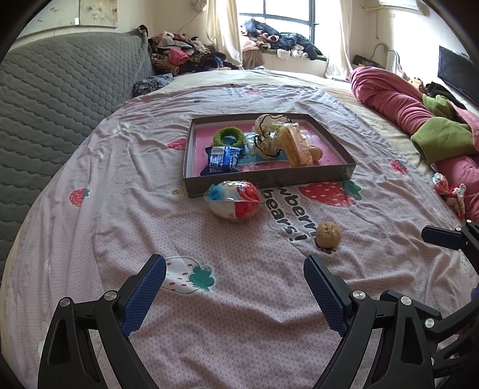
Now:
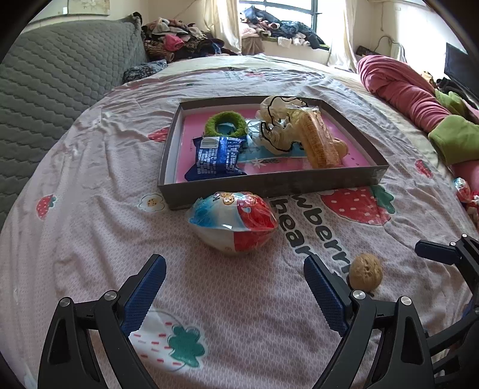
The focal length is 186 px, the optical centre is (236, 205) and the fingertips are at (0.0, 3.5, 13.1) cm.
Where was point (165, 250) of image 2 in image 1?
[188, 221]
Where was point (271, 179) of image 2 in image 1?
[261, 176]
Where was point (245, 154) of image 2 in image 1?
[243, 159]
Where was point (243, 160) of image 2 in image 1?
[241, 163]
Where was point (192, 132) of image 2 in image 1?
[203, 142]
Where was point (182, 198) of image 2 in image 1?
[198, 188]
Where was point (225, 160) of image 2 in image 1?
[228, 163]
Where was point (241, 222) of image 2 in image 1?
[239, 196]
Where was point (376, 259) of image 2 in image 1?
[335, 225]
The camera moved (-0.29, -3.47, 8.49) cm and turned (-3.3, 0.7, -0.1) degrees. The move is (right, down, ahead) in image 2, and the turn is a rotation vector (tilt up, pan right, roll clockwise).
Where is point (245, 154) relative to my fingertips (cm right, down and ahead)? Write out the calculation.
In image 1: (243, 159)
Lens distortion: small
With the camera's turn undone = (243, 159) rotated by (3.3, -0.7, 0.1) degrees = (241, 147)
Parallax in y = 147 − 154 = -7 px, too small to triangulate
Depth ≈ 24.3 cm
Right of the camera ≈ 1.1 cm
Down from the camera ≈ -6.8 cm
Offset = (right, down, depth) − fingertips = (1.1, -6.8, 24.3) − (0.0, 3.5, 13.1) = (1.1, -10.3, 11.2) cm
Between the fingers? no
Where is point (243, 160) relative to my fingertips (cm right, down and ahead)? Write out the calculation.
In image 1: (241, 163)
Lens distortion: small
With the camera's turn undone = (241, 163) rotated by (3.3, -0.7, 0.1) degrees = (239, 152)
Parallax in y = 152 − 160 = -8 px, too small to triangulate
Depth ≈ 23.7 cm
Right of the camera ≈ 0.9 cm
Down from the camera ≈ -5.9 cm
Offset = (right, down, depth) − fingertips = (0.9, -5.9, 23.7) − (0.0, 3.5, 13.1) = (0.9, -9.4, 10.6) cm
Between the fingers? no
